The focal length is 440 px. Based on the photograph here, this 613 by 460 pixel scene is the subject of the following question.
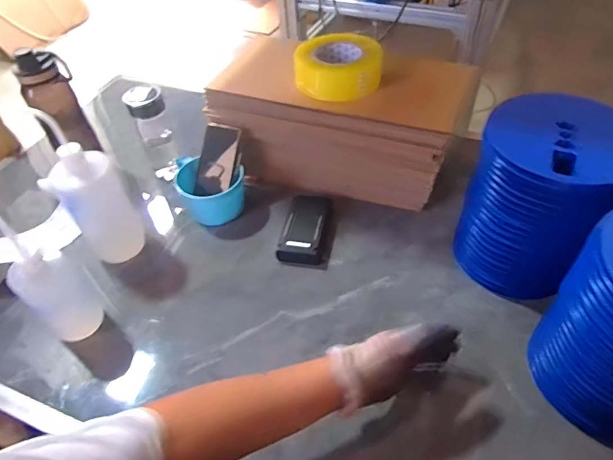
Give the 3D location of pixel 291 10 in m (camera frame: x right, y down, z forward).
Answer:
(-0.043, -0.603, 1.220)

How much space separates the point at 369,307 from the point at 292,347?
123 mm

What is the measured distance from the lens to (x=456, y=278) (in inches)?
26.43

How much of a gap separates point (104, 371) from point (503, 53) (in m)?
2.12

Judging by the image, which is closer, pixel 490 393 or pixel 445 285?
pixel 490 393

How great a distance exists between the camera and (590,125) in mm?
513

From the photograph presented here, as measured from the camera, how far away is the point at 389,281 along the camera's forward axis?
0.67 metres

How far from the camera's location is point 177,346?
0.64 metres

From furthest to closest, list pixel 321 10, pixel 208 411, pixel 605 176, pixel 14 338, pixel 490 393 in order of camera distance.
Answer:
pixel 321 10 → pixel 14 338 → pixel 490 393 → pixel 605 176 → pixel 208 411

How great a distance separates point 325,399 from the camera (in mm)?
445

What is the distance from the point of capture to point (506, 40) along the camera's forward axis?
2.06 meters

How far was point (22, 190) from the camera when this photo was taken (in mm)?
957

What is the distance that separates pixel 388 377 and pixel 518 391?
20.0 centimetres

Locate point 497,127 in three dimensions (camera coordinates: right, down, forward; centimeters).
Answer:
(23.5, -12.6, 54.4)

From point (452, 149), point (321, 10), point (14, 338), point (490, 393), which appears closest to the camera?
point (490, 393)

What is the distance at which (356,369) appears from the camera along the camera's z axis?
45.3 cm

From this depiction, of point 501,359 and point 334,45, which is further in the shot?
point 334,45

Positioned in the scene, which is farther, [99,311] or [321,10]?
[321,10]

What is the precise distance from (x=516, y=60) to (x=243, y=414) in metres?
2.13

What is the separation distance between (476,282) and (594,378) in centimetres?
20.3

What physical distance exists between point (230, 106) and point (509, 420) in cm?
59.4

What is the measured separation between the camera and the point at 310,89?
70.1 centimetres

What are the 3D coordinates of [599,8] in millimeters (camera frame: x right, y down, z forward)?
(1283, -968, 1938)
